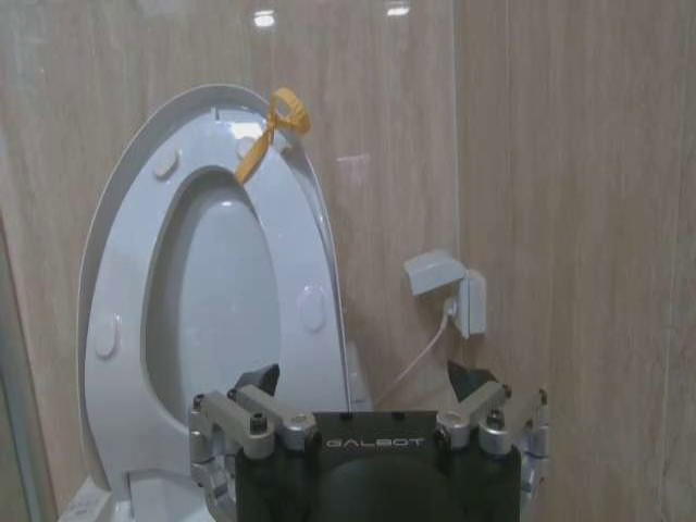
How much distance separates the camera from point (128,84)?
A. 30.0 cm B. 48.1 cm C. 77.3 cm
C.
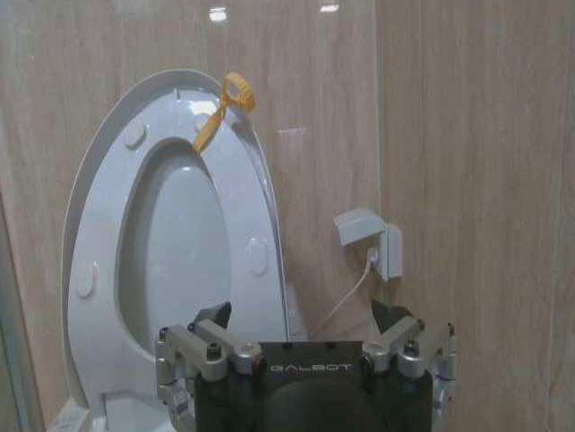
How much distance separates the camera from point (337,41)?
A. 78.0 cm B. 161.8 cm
A.
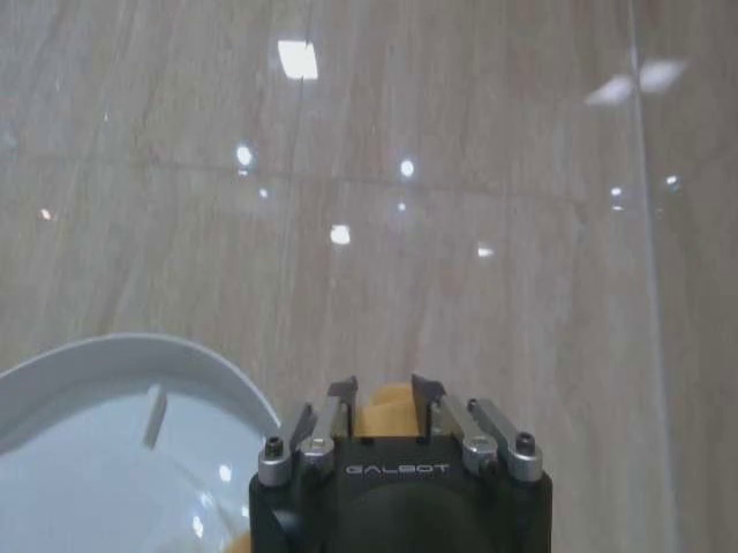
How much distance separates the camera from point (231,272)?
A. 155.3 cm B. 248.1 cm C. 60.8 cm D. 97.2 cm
C.
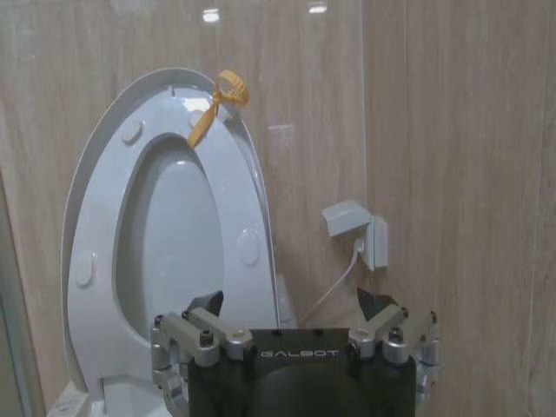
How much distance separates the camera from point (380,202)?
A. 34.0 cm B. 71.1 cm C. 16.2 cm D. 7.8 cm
B.
